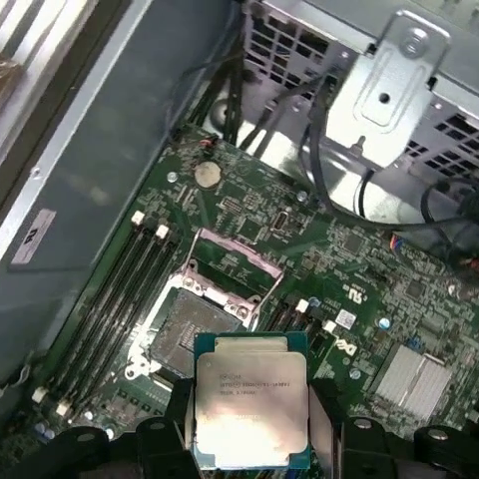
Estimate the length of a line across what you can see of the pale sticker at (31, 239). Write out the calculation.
Real size ≈ 3.2 cm
Opposite edges: (17, 265), (49, 209)
Size in the image = √((49 − 17)² + (265 − 209)²) = 64 px
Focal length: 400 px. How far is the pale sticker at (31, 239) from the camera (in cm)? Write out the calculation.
Depth = focal length × real size ÷ size in the image = 400 × 3.2 ÷ 64 = 20.0 cm
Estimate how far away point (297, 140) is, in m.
0.320
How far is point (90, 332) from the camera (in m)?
0.297
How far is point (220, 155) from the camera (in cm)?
30.6
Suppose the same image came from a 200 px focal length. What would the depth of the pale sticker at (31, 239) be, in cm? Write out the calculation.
Depth = focal length × real size ÷ size in the image = 200 × 3.2 ÷ 64 = 10.0 cm
